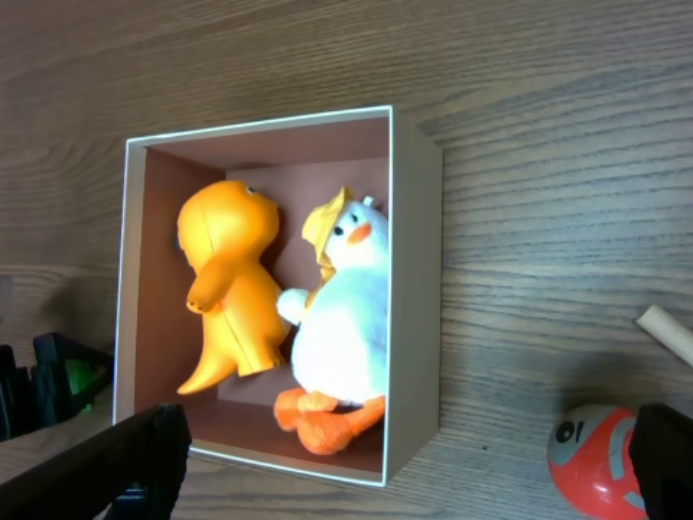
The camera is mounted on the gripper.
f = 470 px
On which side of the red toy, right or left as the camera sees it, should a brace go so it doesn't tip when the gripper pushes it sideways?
right
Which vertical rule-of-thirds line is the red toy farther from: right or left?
left
